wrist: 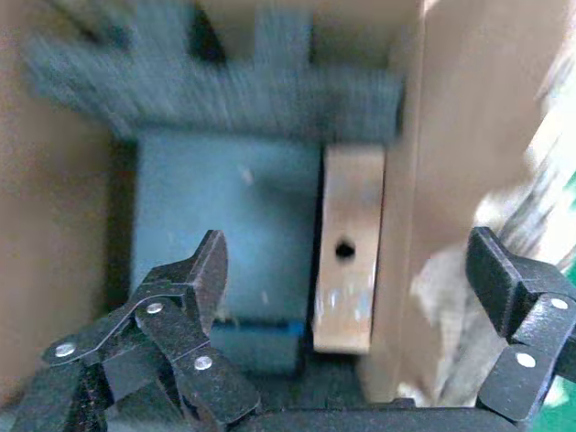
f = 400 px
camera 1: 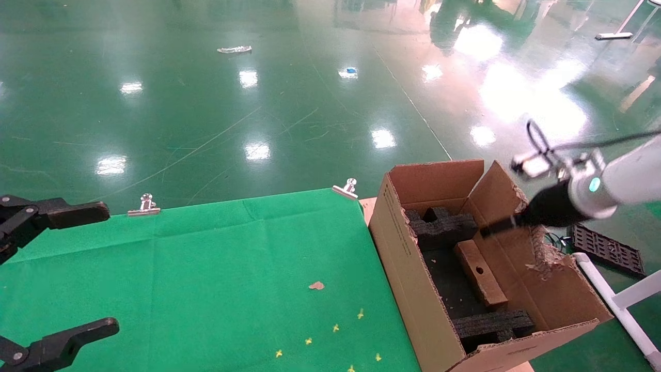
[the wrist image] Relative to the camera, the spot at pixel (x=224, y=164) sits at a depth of 30.1 cm.
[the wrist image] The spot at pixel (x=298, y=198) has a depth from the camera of 30.3 cm.
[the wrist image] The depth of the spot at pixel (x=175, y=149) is 30.0 cm.
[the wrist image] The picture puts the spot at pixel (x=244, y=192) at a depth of 30.3 cm.
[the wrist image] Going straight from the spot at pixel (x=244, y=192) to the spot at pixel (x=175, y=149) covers 5.8 cm.
